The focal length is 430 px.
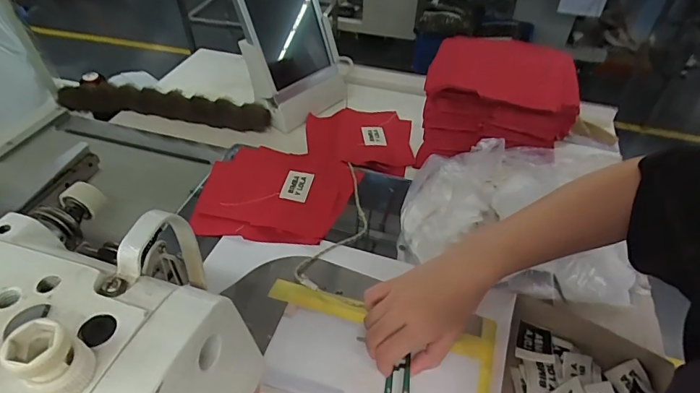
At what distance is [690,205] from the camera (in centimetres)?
37.3

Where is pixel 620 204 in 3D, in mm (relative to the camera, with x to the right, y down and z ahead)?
(263, 8, 423)

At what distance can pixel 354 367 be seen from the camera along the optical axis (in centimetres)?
40.9

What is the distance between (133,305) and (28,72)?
0.877 m

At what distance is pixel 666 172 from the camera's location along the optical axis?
0.381 meters

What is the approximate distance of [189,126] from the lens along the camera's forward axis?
69.4 cm

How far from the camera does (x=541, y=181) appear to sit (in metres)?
0.515

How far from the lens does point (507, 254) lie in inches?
16.27

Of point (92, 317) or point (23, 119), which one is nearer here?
point (92, 317)

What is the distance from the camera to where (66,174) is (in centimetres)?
51.6

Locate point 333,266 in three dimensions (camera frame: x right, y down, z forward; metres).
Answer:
(-0.018, 0.079, 0.494)

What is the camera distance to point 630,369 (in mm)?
415

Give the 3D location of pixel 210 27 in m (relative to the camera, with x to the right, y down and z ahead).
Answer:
(-0.676, -0.820, 2.100)

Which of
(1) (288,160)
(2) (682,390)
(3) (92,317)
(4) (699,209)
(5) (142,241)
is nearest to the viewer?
(3) (92,317)

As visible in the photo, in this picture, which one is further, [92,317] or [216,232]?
[216,232]

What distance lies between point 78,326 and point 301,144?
0.511m

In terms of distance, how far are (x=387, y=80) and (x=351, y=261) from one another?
44.5 centimetres

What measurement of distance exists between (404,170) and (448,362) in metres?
0.306

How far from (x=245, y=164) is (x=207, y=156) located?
0.066 m

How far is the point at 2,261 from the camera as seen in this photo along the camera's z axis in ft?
0.574

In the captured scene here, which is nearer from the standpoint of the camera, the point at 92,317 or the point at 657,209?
the point at 92,317

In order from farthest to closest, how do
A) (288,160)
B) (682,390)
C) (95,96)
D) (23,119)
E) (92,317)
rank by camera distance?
(23,119)
(95,96)
(288,160)
(682,390)
(92,317)

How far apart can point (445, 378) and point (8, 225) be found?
357 millimetres
